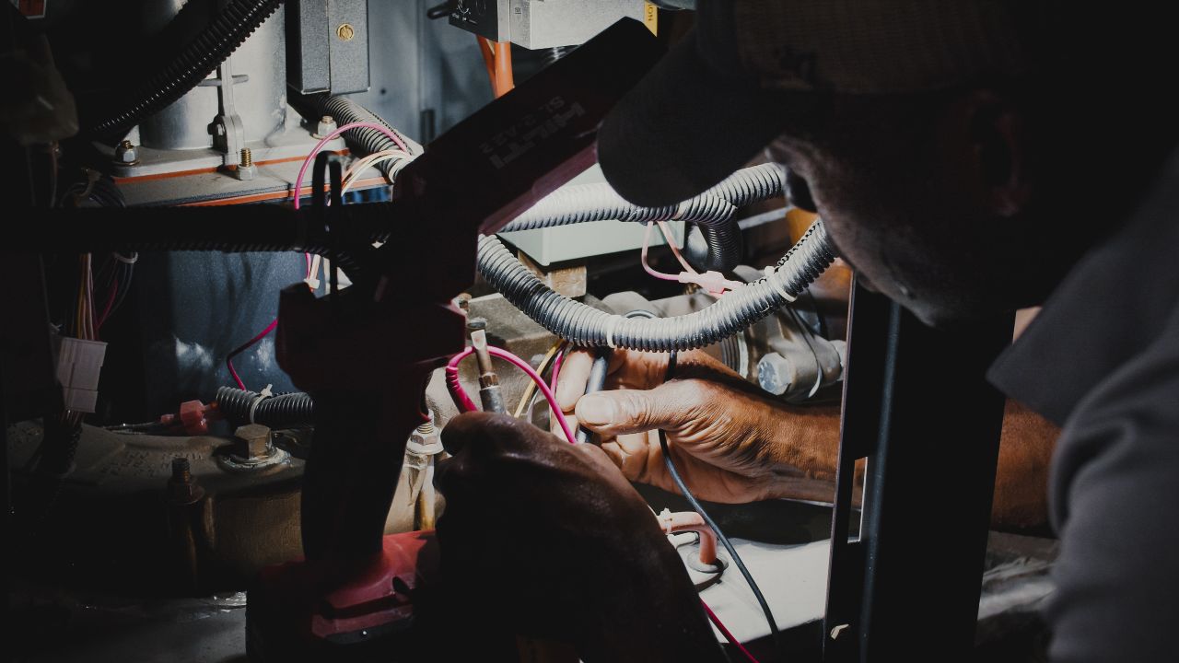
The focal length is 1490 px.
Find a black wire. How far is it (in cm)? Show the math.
Position in the image: (714, 523)
Edge pixels: (669, 355), (779, 655)
Size in pixels = sqrt((779 - 669)^2 + (655 - 355)^2) = 320 px
True size ≈ 22.8 cm
Distance = focal length * true size / size in pixels = 1490 * 22.8 / 320 = 106.2 cm
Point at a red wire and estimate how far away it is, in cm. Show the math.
Position in the image: (245, 348)
Edge pixels: (230, 374), (276, 318)
Size in pixels = sqrt((276 - 230)^2 + (374 - 318)^2) = 72 px
True size ≈ 5.3 cm
Distance = focal length * true size / size in pixels = 1490 * 5.3 / 72 = 109.7 cm
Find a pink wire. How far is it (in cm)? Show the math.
Position in the image: (519, 365)
Edge pixels: (446, 365), (572, 428)
Size in pixels = sqrt((572 - 446)^2 + (428 - 365)^2) = 141 px
True size ≈ 9.1 cm
Distance = focal length * true size / size in pixels = 1490 * 9.1 / 141 = 96.2 cm
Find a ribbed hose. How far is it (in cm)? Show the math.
Position in the image: (656, 330)
Edge pixels: (514, 305), (833, 259)
Size in pixels = sqrt((833 - 514)^2 + (305 - 259)^2) = 322 px
True size ≈ 22.1 cm
Distance = focal length * true size / size in pixels = 1490 * 22.1 / 322 = 102.3 cm
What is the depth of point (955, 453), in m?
0.94
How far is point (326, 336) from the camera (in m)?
0.77
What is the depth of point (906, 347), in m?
0.91
